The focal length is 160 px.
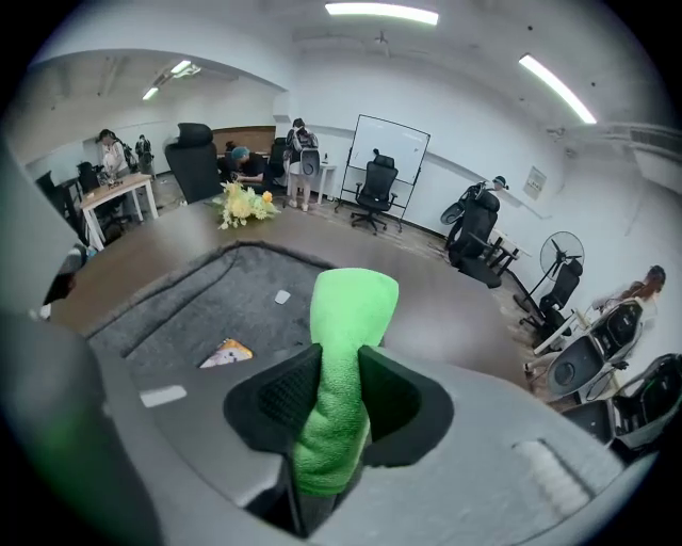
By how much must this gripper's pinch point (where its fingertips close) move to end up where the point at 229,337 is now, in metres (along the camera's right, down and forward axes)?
(-0.133, 0.035, 0.060)

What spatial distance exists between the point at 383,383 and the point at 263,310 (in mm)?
194

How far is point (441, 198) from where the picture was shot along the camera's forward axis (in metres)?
2.555

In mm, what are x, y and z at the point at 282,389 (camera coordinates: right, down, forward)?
(-27, 56, 60)

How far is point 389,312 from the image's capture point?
0.117 metres

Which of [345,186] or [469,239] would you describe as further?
[345,186]

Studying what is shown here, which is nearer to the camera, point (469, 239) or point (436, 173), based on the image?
point (469, 239)

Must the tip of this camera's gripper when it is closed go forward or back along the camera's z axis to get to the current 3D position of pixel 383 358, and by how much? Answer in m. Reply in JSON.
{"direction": "back", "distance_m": 0.028}

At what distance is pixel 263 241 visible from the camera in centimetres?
27.8

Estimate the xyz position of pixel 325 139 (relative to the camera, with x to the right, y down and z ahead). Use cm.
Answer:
(-31.9, -241.9, 257.5)

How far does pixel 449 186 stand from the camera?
239.4 centimetres

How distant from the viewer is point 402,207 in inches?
105.91

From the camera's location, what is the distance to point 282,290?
243 millimetres

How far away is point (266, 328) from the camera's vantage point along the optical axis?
19.1 centimetres

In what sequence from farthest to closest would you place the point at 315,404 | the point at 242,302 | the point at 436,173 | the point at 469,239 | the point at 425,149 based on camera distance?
the point at 436,173, the point at 425,149, the point at 469,239, the point at 242,302, the point at 315,404

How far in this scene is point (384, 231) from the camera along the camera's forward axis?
2515 mm

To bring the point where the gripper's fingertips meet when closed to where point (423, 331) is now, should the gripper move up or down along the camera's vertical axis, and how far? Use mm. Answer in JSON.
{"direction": "down", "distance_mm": 68}

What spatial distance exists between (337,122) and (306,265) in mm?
3296

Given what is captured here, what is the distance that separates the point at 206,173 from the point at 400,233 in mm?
2656

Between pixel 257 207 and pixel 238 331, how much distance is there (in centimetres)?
41.5

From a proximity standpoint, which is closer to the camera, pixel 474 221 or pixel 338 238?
pixel 338 238

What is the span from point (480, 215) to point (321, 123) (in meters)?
2.980

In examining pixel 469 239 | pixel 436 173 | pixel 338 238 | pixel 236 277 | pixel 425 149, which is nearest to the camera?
pixel 236 277

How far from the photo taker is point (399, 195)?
263.0cm

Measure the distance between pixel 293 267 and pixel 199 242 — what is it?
29.3 cm

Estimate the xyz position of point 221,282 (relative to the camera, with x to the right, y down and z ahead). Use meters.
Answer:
(-0.192, 0.024, 0.219)

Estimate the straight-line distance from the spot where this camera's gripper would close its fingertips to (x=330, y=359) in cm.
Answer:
1.4
